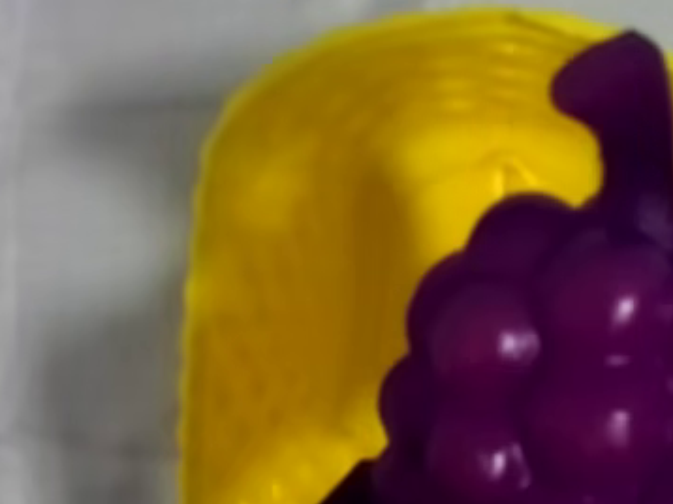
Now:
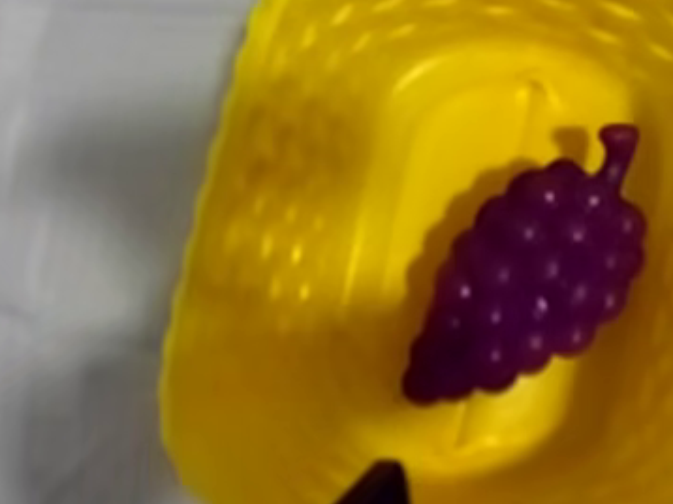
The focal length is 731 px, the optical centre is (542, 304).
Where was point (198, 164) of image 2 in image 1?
[189, 283]
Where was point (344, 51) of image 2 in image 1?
[306, 180]
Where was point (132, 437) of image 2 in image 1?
out of view
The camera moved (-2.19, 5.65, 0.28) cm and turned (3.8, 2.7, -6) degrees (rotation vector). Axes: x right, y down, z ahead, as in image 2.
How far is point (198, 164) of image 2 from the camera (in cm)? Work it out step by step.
Same point in image 1: (189, 283)
Lens distortion: too large to triangulate
Estimated depth ≈ 30.4 cm
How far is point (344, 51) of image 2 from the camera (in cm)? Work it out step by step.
Same point in image 1: (306, 180)
Lens distortion: too large to triangulate
Estimated depth ≈ 25.8 cm
